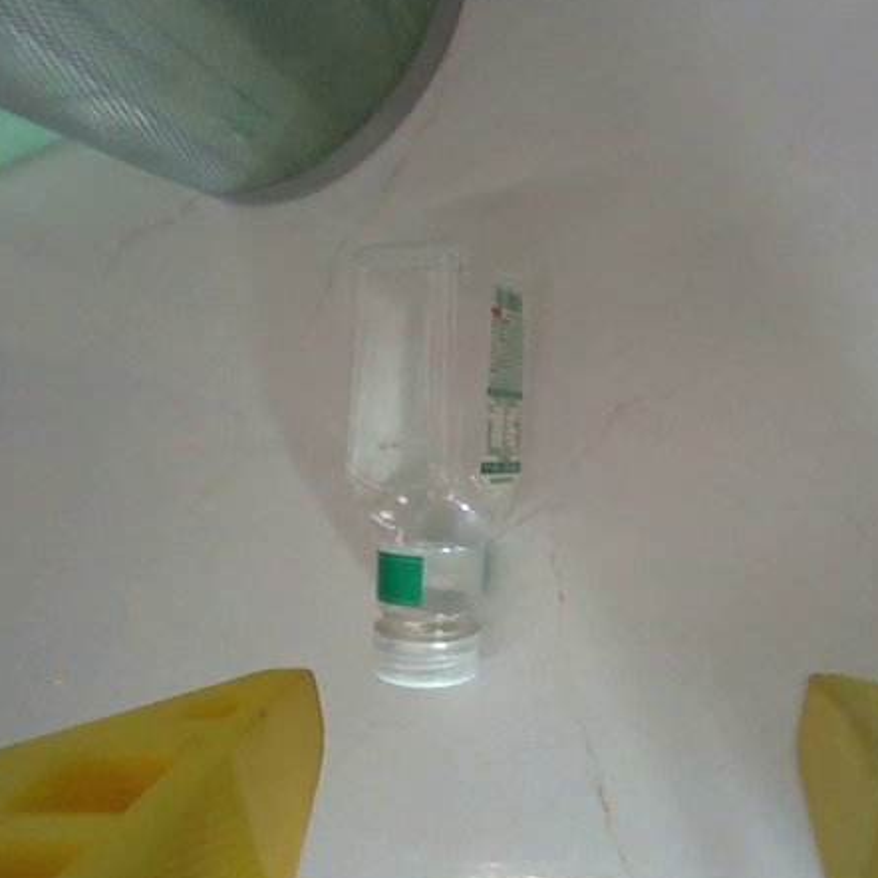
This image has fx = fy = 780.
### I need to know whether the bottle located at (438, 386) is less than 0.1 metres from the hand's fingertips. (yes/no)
no

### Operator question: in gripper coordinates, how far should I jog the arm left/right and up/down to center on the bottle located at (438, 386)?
0.044 metres to the left / 0.041 metres down

